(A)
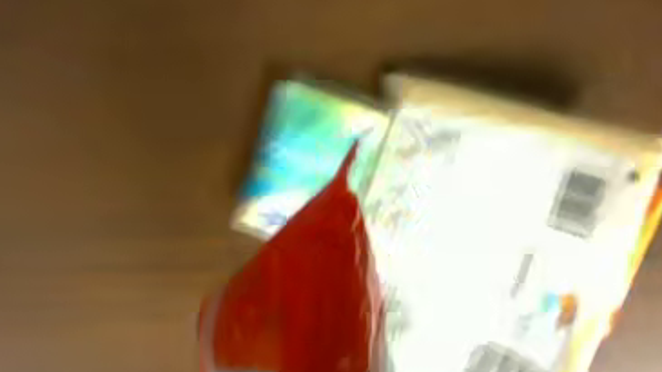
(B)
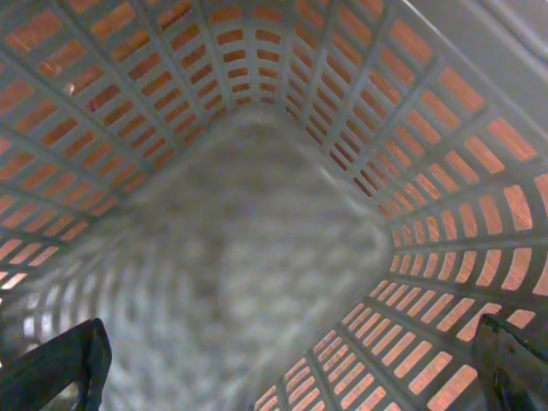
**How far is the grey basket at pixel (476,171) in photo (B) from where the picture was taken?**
The depth at the grey basket at pixel (476,171) in photo (B) is 20.9 cm.

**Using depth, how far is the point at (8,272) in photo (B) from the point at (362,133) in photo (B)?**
The vector from the point at (8,272) in photo (B) to the point at (362,133) in photo (B) has a length of 33.2 cm.

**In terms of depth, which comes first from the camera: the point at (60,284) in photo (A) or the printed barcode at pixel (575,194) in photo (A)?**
Between the point at (60,284) in photo (A) and the printed barcode at pixel (575,194) in photo (A), the lens is nearest to the printed barcode at pixel (575,194) in photo (A).

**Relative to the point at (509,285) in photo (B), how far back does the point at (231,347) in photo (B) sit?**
Measured from the camera, the point at (231,347) in photo (B) sits behind the point at (509,285) in photo (B) by 18.1 cm.

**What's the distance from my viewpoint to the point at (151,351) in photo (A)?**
Looking through the camera, the point at (151,351) in photo (A) is about 32.9 cm away.

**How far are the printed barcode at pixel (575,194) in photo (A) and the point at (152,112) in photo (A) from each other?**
As the crow flies, the printed barcode at pixel (575,194) in photo (A) to the point at (152,112) in photo (A) is 21.9 cm.

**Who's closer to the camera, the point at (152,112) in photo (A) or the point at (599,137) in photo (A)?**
Of the two, the point at (152,112) in photo (A) and the point at (599,137) in photo (A), the one nearest the camera is the point at (599,137) in photo (A).

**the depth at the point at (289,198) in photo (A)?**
Relative to the camera, the point at (289,198) in photo (A) sits at a depth of 29.2 cm.

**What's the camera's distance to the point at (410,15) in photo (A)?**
Seen from the camera, the point at (410,15) in photo (A) lies at a depth of 30.8 cm.

